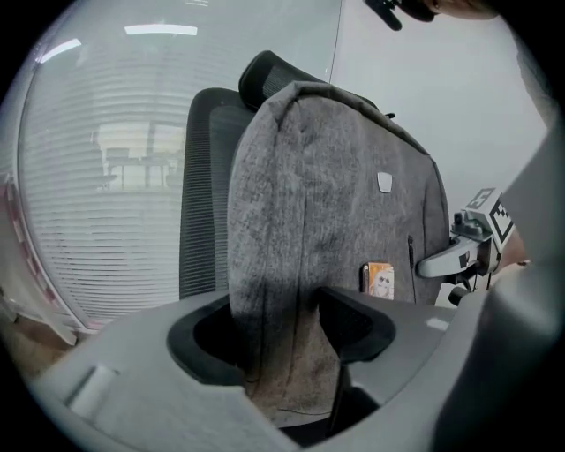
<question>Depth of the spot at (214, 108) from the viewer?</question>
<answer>0.191 m.</answer>
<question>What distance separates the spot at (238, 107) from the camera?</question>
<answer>0.208 m.</answer>
